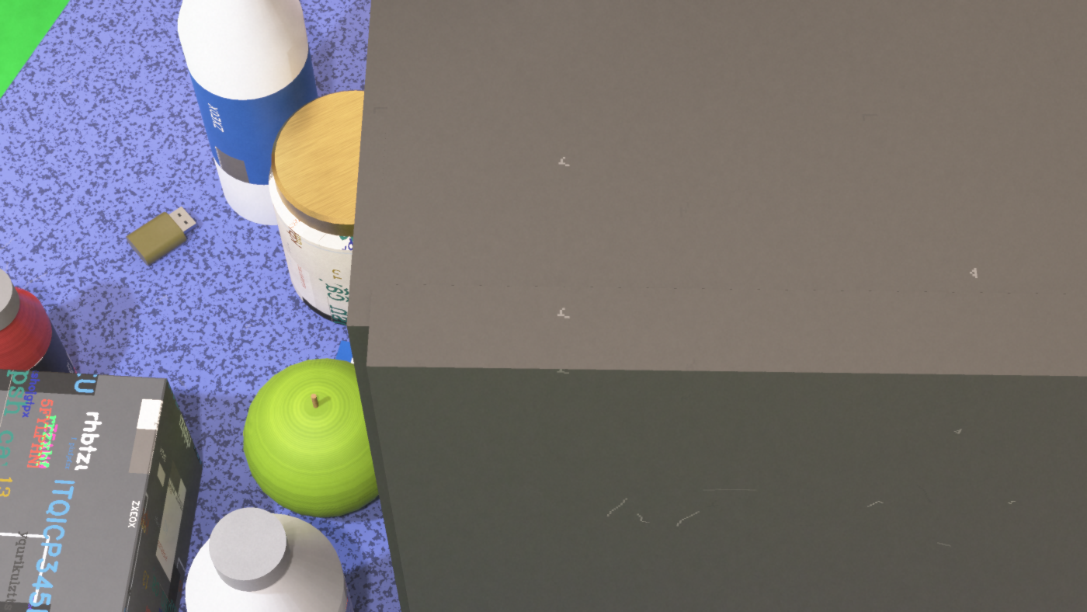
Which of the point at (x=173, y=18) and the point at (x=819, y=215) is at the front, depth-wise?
the point at (x=819, y=215)
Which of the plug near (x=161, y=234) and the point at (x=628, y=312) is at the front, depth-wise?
the point at (x=628, y=312)
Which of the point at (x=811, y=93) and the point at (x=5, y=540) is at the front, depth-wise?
the point at (x=811, y=93)
